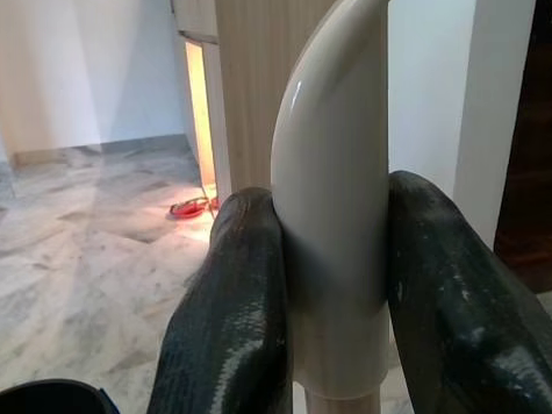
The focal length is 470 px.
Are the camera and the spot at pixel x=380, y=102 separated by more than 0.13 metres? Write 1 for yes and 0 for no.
0
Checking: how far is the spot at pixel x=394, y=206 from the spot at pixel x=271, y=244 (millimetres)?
24
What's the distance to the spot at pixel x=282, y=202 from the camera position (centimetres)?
8.0
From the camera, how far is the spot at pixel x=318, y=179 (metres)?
0.075
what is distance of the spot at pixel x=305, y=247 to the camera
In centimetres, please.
8.1
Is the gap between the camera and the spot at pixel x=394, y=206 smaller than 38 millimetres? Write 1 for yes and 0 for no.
0
